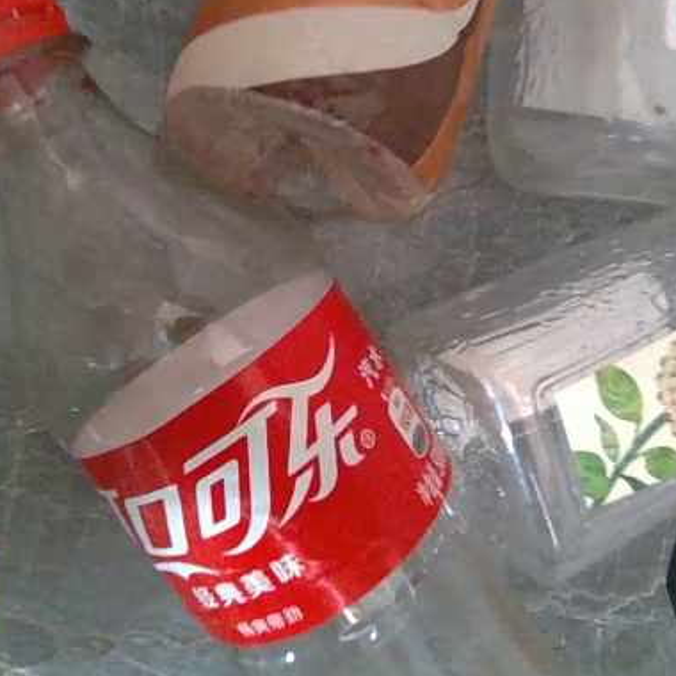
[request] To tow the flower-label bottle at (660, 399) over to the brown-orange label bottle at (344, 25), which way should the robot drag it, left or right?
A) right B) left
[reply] B) left
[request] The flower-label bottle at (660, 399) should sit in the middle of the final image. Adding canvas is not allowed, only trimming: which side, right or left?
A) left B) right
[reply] A) left
